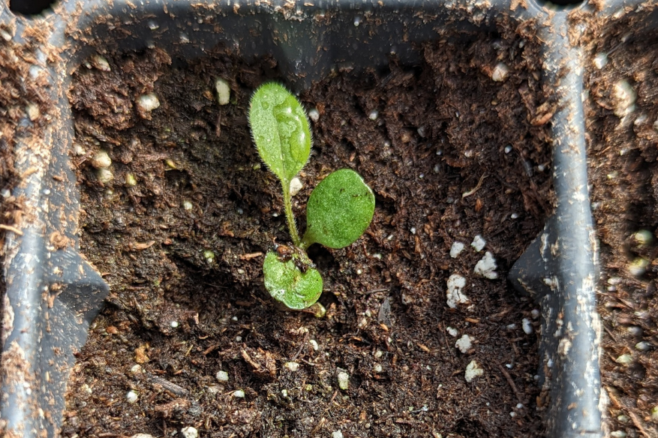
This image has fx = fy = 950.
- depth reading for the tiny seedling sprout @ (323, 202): 0.080 meters.
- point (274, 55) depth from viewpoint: 0.087 meters.
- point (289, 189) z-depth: 0.087 meters.
